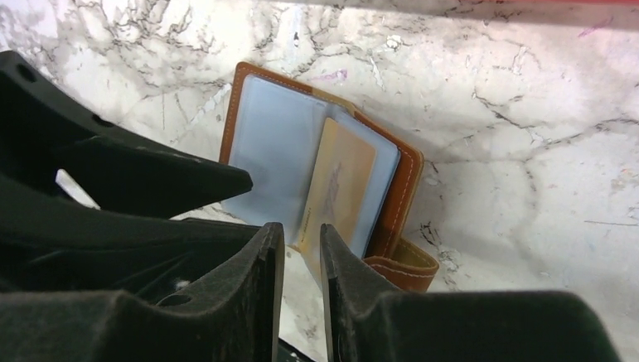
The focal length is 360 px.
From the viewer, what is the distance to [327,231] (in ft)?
0.425

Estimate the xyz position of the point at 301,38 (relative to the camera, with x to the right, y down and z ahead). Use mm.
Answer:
(-11, -84, 212)

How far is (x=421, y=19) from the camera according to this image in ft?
0.576

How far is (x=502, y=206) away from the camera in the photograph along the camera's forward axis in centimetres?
17.1

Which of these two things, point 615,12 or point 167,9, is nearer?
point 615,12

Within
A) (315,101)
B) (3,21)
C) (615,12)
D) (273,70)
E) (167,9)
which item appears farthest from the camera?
(3,21)

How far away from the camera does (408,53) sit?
18.1 cm

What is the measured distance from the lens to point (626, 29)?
0.138 metres

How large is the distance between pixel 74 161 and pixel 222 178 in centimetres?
6.9

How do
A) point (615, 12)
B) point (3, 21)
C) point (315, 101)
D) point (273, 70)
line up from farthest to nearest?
point (3, 21)
point (273, 70)
point (315, 101)
point (615, 12)

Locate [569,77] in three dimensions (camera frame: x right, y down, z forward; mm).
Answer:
(103, -43, 149)

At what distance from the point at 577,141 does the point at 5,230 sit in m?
0.206

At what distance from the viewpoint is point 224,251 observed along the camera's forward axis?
15.8 centimetres

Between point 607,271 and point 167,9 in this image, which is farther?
point 167,9

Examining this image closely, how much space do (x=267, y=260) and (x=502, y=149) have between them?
125 mm

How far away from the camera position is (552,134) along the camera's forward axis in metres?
0.156

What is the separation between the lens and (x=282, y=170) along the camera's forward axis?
222 mm

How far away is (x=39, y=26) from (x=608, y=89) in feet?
1.622

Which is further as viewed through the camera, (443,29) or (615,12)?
(443,29)

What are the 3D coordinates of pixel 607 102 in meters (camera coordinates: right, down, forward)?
(0.115, -0.031, 0.144)

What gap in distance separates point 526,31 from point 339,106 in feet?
0.305

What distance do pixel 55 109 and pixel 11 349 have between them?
0.482 feet

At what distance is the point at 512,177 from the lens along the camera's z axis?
16.7cm
